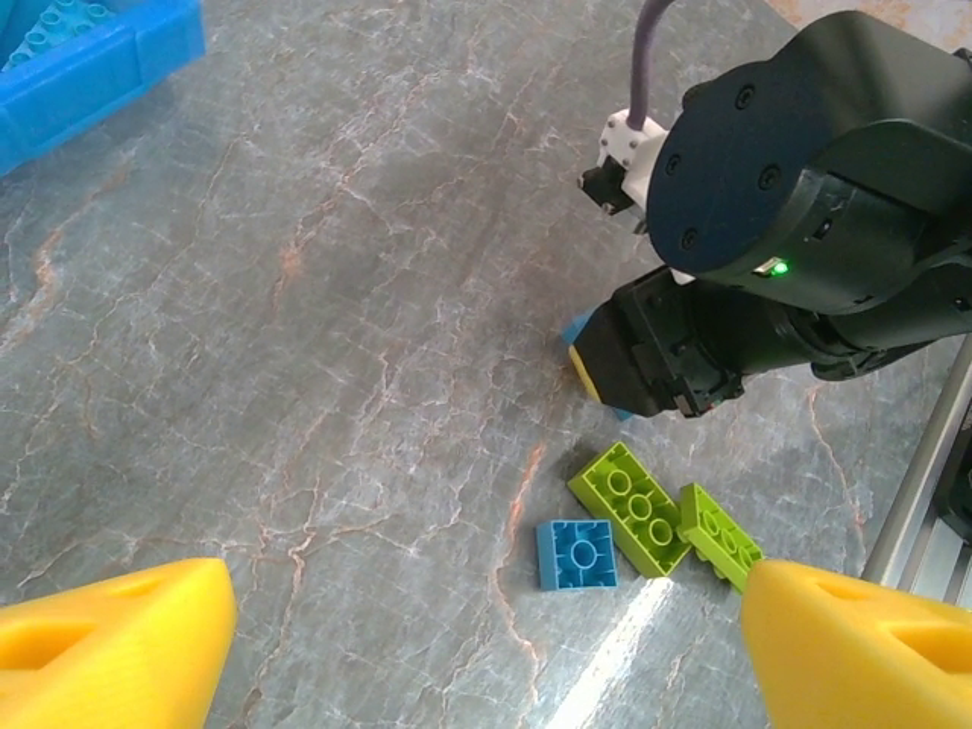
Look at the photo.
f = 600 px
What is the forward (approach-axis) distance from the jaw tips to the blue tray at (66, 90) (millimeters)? 227mm
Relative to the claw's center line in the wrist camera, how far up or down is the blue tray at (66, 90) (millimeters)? 68mm up
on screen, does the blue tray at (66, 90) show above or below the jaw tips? above
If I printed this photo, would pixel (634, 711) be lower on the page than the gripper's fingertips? yes
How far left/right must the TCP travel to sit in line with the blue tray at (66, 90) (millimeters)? 194mm to the left
